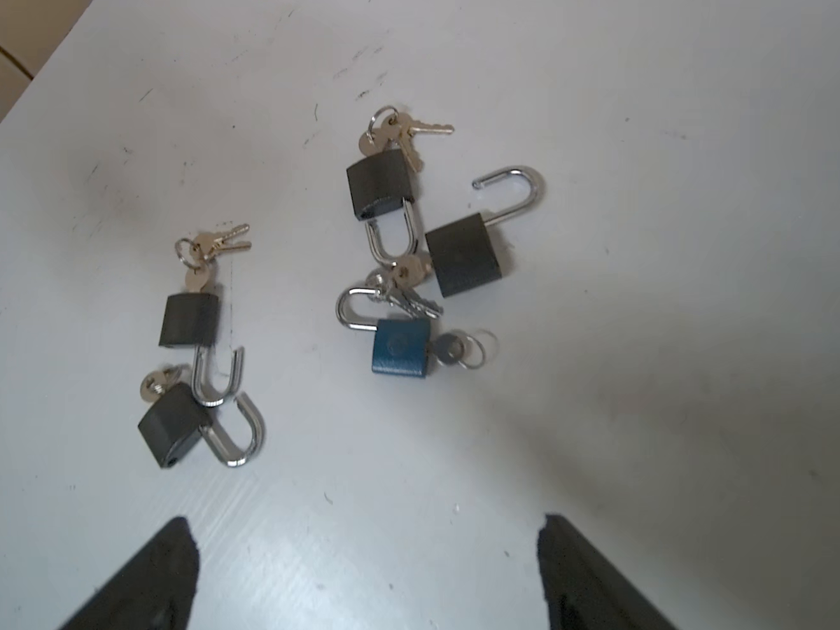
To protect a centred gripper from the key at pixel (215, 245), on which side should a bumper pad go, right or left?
left
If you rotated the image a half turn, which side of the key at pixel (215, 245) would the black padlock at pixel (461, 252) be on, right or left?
left
